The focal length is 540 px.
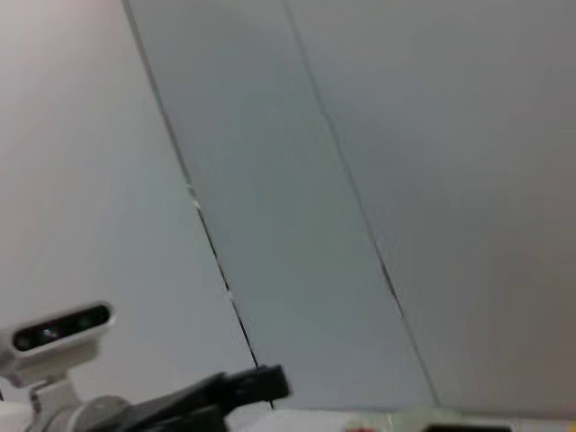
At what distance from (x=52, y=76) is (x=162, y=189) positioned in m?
0.275

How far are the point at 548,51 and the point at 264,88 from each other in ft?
1.402

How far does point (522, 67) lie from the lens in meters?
0.529

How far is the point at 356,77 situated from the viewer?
687 mm

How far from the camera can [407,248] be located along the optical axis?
27.23 inches

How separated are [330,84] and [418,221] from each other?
8.52 inches

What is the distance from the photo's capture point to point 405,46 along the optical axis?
623mm

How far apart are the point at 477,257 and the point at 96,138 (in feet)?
2.312

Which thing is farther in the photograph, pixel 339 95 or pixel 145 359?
pixel 145 359

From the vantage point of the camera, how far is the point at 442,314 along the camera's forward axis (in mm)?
677

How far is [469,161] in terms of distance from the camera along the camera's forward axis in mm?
595

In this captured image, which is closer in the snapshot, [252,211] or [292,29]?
[292,29]

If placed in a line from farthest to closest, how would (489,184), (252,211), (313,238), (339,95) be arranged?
1. (252,211)
2. (313,238)
3. (339,95)
4. (489,184)

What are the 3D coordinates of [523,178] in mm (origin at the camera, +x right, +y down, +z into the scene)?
(231, -39, 553)

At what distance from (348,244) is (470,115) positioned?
0.263 meters

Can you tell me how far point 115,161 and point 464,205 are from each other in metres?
0.653

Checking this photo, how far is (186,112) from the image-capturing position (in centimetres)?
100.6

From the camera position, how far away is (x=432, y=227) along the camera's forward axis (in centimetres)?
65.4

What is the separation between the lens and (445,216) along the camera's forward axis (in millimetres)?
636

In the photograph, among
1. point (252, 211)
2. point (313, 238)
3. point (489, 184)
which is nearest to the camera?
point (489, 184)

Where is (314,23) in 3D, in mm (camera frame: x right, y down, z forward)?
(27, -255, 721)

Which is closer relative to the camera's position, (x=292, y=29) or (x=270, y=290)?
(x=292, y=29)

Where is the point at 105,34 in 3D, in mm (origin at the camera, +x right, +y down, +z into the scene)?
(-360, -350, 1052)
